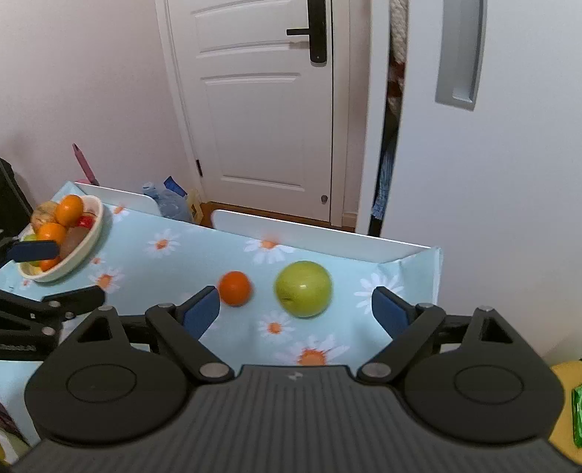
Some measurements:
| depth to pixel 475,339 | 6.4 centimetres |
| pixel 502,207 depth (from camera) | 27.8 centimetres |
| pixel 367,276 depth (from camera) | 30.1 centimetres |
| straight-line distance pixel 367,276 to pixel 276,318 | 11.1 centimetres |
